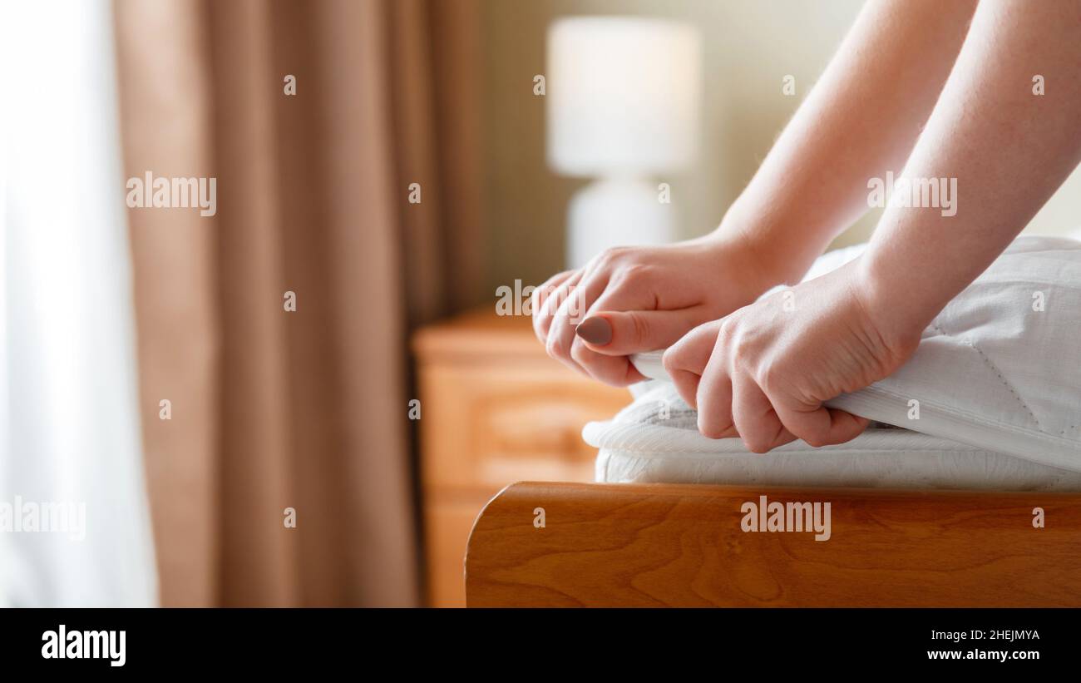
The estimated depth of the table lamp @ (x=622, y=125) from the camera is 2.00 meters.
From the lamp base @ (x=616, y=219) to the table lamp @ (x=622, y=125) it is 0.13 meters.
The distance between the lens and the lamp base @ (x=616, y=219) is 2.03 meters.
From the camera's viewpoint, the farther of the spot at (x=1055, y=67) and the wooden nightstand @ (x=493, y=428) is the wooden nightstand @ (x=493, y=428).
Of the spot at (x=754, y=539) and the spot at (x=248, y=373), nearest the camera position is the spot at (x=754, y=539).
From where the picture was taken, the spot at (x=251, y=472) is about 1.80 meters away.
